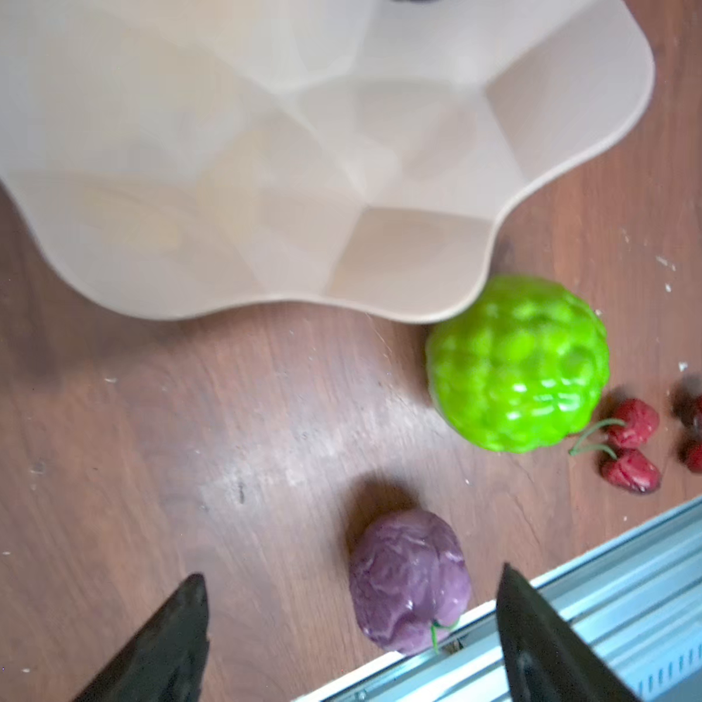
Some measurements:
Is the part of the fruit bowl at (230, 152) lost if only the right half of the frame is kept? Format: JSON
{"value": "yes"}

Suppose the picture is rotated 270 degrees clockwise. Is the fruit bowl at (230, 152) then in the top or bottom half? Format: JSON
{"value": "bottom"}

